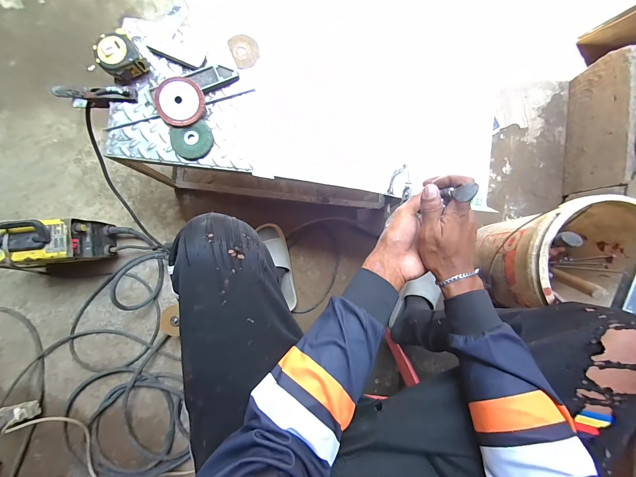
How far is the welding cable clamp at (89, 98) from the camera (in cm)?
57.6
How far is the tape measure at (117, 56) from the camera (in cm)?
54.6
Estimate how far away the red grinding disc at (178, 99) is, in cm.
55.4
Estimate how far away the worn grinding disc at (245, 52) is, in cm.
58.1
